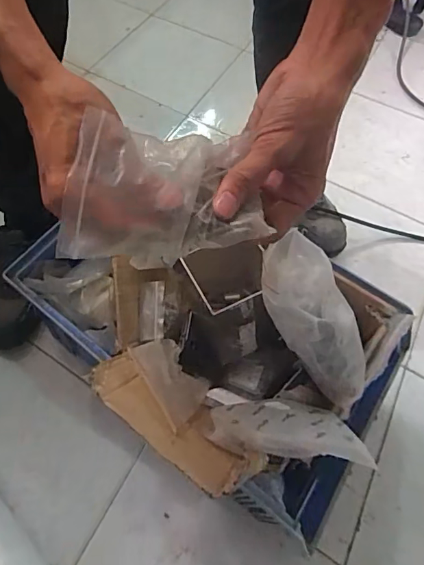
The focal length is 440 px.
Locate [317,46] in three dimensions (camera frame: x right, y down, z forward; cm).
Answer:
(7.1, -15.9, 28.1)

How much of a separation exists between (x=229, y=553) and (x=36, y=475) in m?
0.29

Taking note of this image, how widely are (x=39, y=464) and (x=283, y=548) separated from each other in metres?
0.37

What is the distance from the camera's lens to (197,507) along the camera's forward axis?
71.1 cm

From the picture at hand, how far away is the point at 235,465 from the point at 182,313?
0.22m

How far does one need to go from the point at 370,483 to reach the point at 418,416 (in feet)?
0.47

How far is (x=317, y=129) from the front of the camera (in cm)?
28.7

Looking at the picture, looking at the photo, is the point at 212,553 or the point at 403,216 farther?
the point at 403,216

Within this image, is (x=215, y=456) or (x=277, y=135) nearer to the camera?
(x=277, y=135)

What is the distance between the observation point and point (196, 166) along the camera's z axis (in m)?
0.28

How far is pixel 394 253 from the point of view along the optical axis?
928 mm

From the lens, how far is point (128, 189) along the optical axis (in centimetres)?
27.1

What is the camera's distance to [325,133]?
292 mm

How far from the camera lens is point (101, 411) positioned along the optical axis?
0.75 meters

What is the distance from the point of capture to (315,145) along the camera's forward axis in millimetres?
293

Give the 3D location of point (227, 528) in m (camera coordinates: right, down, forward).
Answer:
(0.016, 0.331, 0.708)

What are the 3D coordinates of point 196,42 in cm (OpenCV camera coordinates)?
(-4.1, -66.8, 112.7)

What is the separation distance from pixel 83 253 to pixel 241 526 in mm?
561

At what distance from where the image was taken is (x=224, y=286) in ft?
2.17

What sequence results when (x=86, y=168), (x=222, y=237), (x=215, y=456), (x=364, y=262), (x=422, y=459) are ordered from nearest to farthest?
(x=86, y=168)
(x=222, y=237)
(x=215, y=456)
(x=422, y=459)
(x=364, y=262)

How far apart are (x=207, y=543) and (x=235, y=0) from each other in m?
1.44

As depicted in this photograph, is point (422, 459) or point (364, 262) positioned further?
point (364, 262)

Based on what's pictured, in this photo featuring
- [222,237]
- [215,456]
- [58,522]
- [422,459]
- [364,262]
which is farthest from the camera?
[364,262]
